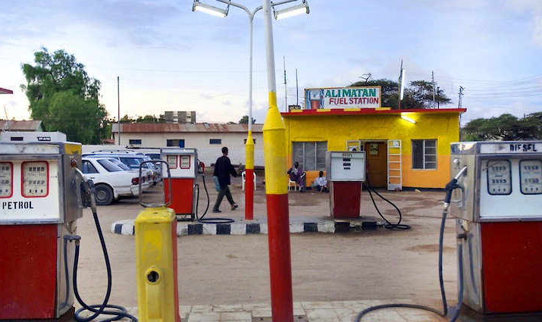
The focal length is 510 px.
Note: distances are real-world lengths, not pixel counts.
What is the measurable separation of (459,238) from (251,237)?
575 cm

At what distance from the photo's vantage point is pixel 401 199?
1806cm

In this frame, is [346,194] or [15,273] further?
[346,194]

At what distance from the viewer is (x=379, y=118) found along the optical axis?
71.3ft

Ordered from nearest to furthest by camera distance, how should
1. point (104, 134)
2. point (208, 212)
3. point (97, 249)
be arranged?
point (97, 249) < point (208, 212) < point (104, 134)

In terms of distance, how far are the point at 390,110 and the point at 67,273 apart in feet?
59.9

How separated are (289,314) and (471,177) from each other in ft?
6.84

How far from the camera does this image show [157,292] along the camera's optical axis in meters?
4.38

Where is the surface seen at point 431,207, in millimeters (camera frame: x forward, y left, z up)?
(15517, -4894, -1408)

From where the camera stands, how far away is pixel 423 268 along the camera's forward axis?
24.3 feet

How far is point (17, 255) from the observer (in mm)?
4466

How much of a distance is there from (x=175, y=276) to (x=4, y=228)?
1.54m

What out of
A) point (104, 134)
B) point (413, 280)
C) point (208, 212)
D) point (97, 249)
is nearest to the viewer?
point (413, 280)

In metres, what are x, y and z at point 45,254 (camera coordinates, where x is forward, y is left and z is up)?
(4.48, 1.98, -0.83)

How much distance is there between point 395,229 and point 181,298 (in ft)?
20.1

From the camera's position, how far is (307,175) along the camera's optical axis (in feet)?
73.1

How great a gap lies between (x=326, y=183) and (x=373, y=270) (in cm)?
1408

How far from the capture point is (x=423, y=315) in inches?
197

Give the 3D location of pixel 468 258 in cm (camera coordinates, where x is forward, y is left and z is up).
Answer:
(477, -184, -91)

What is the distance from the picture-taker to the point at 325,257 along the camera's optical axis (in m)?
8.14

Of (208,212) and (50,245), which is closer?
(50,245)

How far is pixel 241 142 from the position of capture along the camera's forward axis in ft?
145

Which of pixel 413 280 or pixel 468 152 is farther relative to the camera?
pixel 413 280
